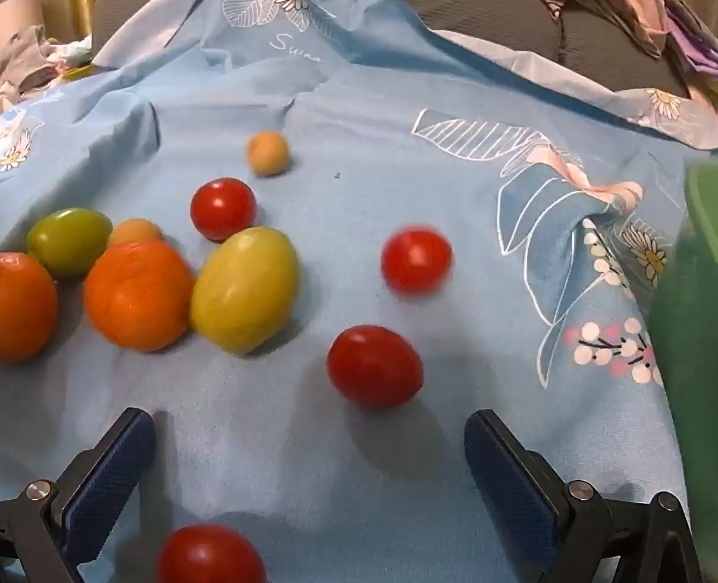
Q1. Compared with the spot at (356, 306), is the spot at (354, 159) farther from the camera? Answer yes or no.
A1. Yes

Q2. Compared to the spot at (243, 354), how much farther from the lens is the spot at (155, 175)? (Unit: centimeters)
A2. Approximately 7.3 centimetres

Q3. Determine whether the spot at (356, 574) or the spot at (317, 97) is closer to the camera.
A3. The spot at (356, 574)

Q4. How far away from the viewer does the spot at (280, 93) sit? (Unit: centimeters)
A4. Approximately 22.8 centimetres

